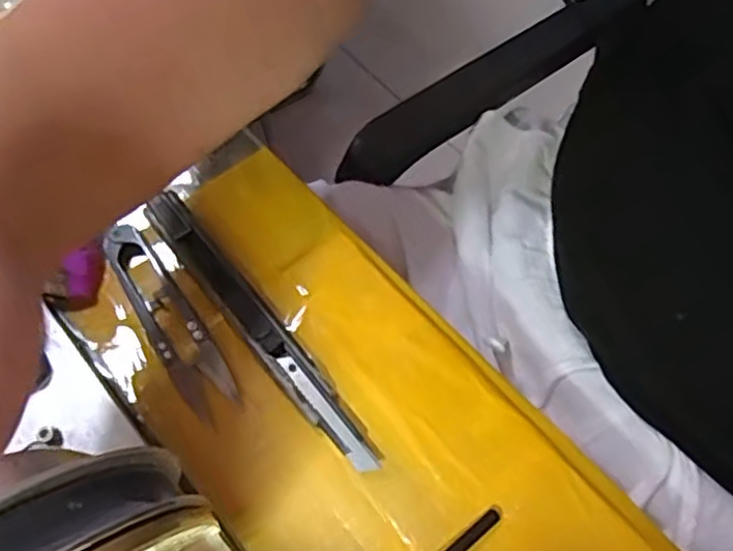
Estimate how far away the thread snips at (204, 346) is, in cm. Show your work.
Edge pixels: (106, 235), (212, 416)
Real size across the line of sight ≈ 9.3 cm
Size in pixels = √((212 - 106)² + (416 - 235)²) = 210 px
Focal length ≈ 690 px
Depth = focal length × real size / size in pixels = 690 × 9.3 / 210 = 30.6 cm
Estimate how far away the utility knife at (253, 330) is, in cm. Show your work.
Edge pixels: (154, 198), (373, 470)
Real size across the line of sight ≈ 15.2 cm
Size in pixels = √((373 - 154)² + (470 - 198)²) = 349 px
Depth = focal length × real size / size in pixels = 690 × 15.2 / 349 = 30.1 cm
